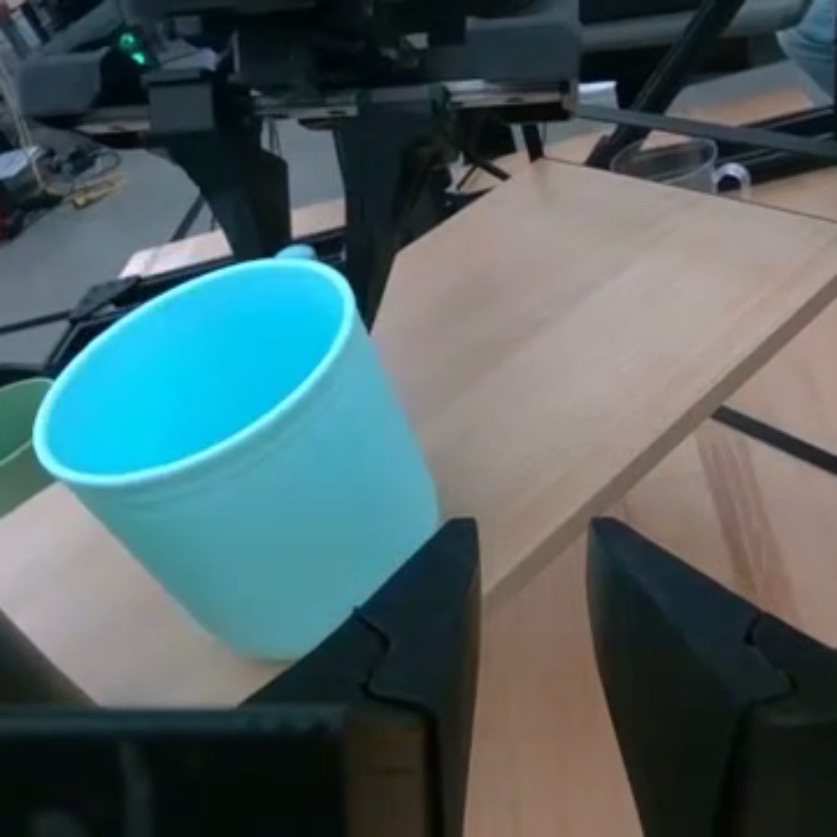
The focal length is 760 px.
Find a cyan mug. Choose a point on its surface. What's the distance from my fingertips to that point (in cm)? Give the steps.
Where the fingertips would meet: at (536, 557), depth ≈ 11.0 cm
Cyan mug: at (240, 340), depth ≈ 22.4 cm
Ahead = object depth − fingertip depth = 22.4 − 11.0 = 11.4 cm
Right of the fingertips ≈ -7.7 cm
Down from the fingertips ≈ -4.5 cm
Distance = √(ahead² + right² + down²) = √(11.4² + (-7.7)² + (-4.5)²) = 14.5 cm
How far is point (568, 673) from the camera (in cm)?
35.7
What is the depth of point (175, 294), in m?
0.22
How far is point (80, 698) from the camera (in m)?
0.20
